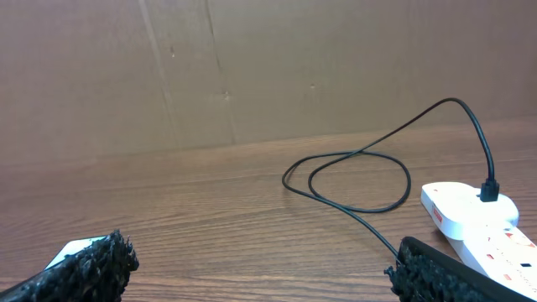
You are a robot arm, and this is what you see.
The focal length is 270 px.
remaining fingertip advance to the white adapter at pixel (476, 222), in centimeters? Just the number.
14.3

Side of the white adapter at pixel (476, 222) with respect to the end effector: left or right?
right

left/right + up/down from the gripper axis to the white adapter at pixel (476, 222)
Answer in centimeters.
right: 20.7, down: 10.5

